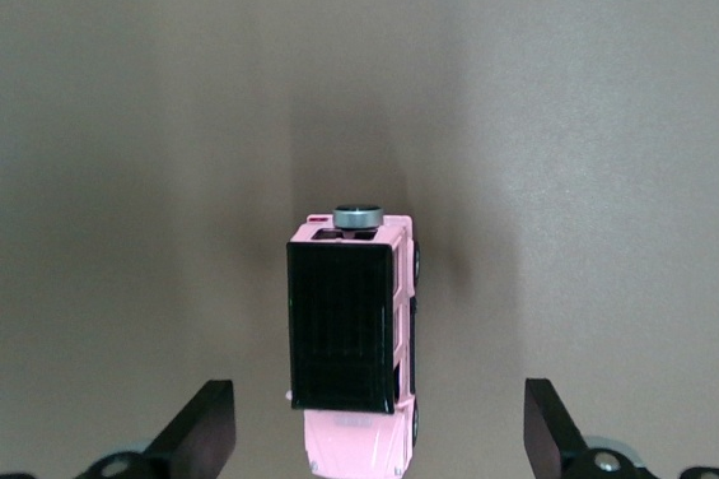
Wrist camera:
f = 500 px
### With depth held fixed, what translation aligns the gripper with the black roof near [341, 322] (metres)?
0.017 left and 0.013 up

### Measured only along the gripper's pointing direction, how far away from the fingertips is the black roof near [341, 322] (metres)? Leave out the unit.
0.028

